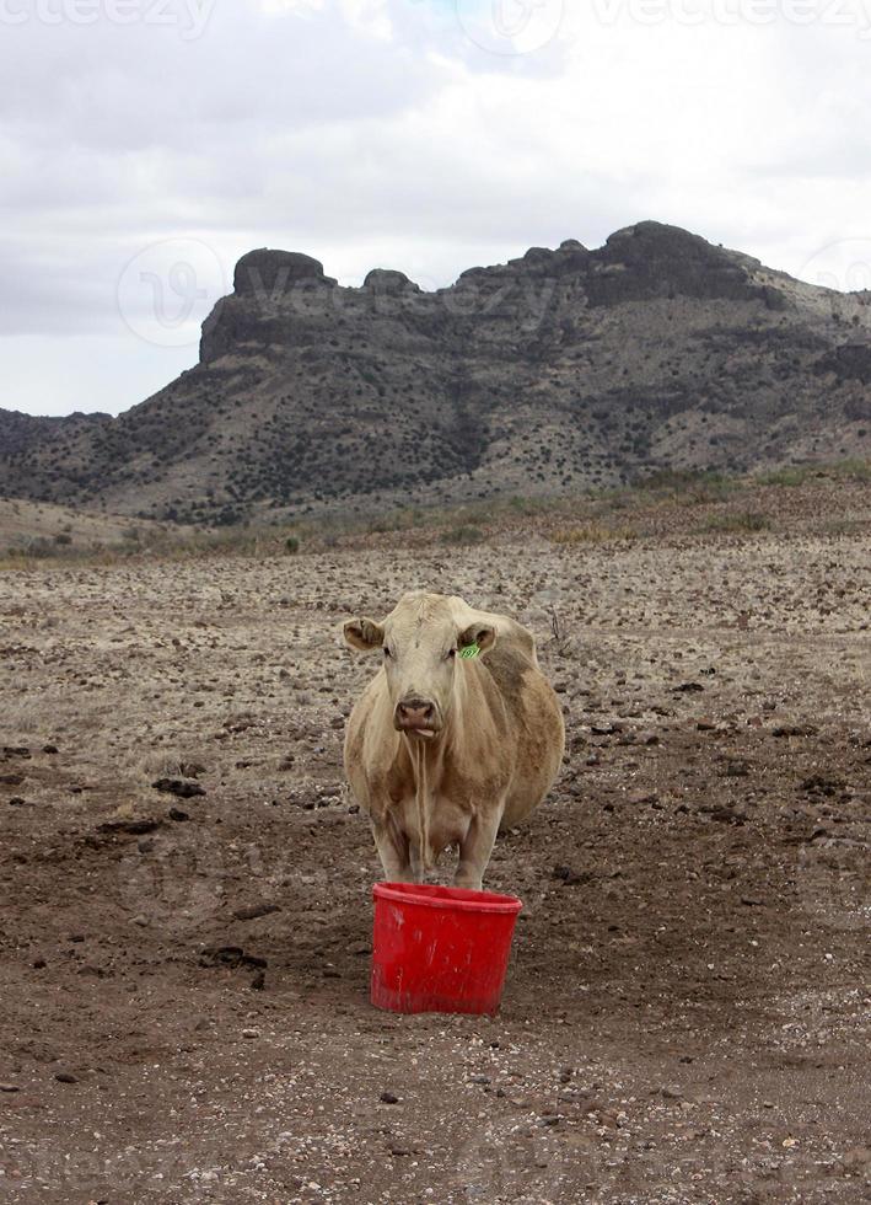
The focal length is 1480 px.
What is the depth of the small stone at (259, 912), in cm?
873.4
